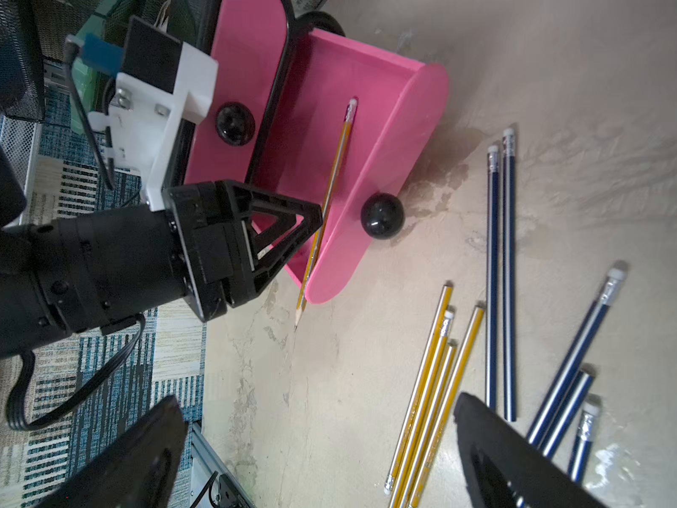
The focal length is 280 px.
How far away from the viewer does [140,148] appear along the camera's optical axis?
0.151m

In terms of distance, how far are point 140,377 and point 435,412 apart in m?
0.708

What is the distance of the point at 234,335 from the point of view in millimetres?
567

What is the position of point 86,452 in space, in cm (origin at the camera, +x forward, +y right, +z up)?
(58.1, -54.6, -40.2)

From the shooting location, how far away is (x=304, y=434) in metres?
0.376

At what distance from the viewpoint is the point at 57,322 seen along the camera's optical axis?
0.124 metres

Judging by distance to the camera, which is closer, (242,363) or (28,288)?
(28,288)

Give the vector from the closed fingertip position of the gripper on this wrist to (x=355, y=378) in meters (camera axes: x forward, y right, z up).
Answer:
(0.221, 0.024, -0.077)

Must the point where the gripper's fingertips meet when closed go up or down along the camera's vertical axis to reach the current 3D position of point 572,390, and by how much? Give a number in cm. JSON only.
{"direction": "down", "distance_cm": 2.7}

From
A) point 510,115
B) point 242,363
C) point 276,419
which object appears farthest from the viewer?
point 242,363

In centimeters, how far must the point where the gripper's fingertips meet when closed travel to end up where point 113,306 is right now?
11.8

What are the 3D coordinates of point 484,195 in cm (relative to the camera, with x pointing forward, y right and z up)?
(23.1, 11.3, 4.3)

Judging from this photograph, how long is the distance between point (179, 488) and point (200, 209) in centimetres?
85.9

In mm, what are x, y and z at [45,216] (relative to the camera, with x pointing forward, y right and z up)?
(559, -623, 75)

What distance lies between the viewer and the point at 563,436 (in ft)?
0.615

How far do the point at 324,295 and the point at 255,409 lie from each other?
33.6cm

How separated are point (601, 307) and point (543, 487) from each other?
157 millimetres

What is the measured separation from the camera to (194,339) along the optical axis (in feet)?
2.420

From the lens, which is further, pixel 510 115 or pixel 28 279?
pixel 510 115

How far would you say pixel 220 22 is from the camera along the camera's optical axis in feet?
0.659

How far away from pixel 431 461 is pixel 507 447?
21.0 centimetres

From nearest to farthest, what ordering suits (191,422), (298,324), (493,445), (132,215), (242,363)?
(493,445), (132,215), (298,324), (242,363), (191,422)

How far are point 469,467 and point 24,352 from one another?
0.195 m

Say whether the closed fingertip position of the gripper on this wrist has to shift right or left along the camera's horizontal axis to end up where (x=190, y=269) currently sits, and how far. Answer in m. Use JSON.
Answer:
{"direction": "left", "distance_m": 0.068}

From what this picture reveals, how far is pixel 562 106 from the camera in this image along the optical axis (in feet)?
0.656

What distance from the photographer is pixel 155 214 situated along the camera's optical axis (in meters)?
0.150
